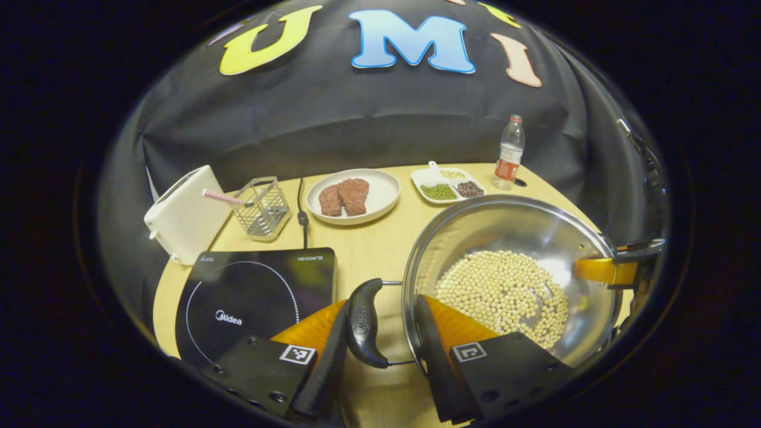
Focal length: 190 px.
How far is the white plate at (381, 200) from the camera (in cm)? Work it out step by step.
Real size ~ 21.9 cm
Edge pixels: (306, 202), (399, 191)
Size in the image = sqrt((399 - 306)**2 + (202 - 191)**2) = 94 px
Distance from the camera = focal length * real size / size in the image = 190 * 21.9 / 94 = 44.3 cm
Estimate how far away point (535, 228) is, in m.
0.209
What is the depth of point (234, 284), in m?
0.190
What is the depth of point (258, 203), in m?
0.296
